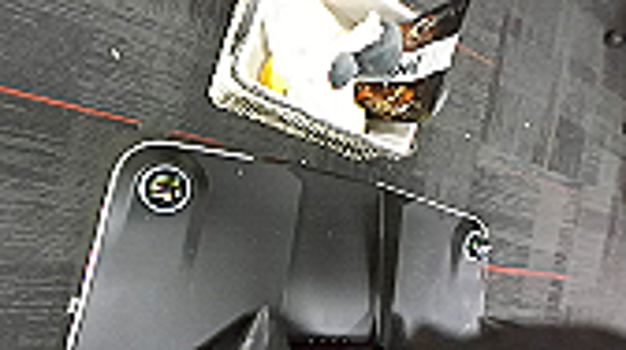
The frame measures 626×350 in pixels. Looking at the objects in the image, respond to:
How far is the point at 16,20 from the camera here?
20.47 inches

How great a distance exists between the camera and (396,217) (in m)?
0.564

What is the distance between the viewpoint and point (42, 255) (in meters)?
0.557

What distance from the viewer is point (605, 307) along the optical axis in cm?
146.7

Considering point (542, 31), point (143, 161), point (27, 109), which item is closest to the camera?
point (143, 161)

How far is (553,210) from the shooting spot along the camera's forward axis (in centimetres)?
122.9

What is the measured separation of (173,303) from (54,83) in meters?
0.434

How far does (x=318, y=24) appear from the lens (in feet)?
1.980

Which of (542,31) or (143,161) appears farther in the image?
(542,31)

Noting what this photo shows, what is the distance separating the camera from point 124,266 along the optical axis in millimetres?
363

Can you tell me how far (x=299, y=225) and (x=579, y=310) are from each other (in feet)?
4.895

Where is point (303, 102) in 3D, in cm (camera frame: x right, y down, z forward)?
(-1.0, -15.8, 64.3)

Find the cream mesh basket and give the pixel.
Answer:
(322, 80)

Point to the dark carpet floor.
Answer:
(83, 65)

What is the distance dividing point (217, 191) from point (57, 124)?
0.354 m

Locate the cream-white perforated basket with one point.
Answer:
(281,98)

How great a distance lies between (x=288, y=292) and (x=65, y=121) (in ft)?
1.540

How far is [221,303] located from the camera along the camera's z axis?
0.413m

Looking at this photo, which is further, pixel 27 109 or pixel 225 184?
pixel 27 109

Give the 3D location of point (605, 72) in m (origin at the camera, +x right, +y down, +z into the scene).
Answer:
(1.192, -0.450, 1.331)
